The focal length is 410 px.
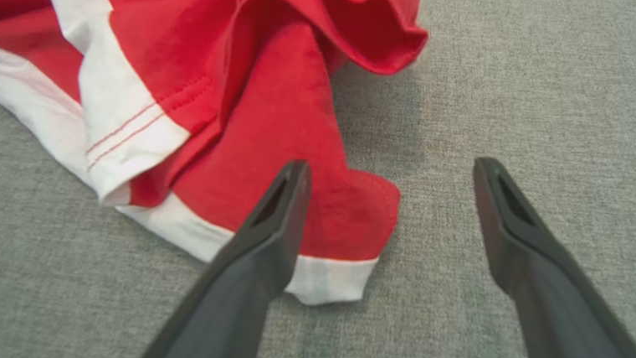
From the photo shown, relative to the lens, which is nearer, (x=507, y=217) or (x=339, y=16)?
(x=507, y=217)

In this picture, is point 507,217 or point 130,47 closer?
point 507,217

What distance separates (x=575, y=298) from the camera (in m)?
0.06

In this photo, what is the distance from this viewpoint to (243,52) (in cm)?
13.5

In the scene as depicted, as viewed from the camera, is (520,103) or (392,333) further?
(520,103)

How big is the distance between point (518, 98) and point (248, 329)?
135mm

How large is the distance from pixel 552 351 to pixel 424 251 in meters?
0.07

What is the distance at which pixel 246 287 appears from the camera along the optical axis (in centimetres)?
7.7

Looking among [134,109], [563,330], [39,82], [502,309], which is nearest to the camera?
[563,330]

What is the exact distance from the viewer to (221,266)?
8.0cm

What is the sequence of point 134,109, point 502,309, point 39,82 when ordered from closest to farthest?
point 502,309 < point 134,109 < point 39,82

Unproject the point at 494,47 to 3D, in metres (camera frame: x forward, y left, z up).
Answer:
(0.173, -0.080, 0.059)

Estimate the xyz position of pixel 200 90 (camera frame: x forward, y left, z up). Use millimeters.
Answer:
(146, 40, 30)

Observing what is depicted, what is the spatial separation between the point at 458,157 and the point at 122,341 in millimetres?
118

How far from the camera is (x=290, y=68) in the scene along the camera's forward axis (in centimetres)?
12.6

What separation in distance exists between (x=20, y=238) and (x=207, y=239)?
0.213 ft

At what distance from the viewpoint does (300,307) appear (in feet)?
0.41

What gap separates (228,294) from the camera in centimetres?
7.5

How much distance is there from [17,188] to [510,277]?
0.16 metres

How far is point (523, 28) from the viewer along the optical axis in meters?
0.18

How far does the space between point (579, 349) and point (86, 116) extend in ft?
0.50

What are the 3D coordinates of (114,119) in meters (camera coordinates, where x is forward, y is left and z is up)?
(0.143, 0.066, 0.020)

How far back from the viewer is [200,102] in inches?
5.66
